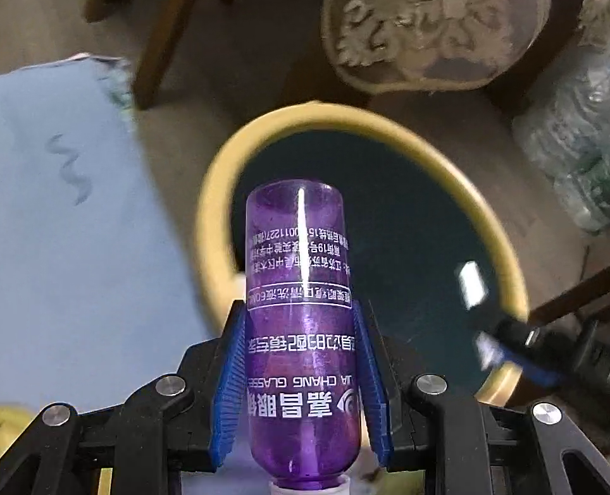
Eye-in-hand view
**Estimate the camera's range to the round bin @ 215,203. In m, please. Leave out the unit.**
0.204

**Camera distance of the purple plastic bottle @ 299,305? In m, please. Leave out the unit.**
0.102

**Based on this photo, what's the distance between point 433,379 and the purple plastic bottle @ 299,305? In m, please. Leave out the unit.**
0.039

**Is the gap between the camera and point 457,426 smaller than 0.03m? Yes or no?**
No

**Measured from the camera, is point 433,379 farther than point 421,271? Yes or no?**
No

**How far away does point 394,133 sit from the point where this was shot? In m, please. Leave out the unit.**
0.316

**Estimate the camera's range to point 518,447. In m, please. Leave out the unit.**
0.066

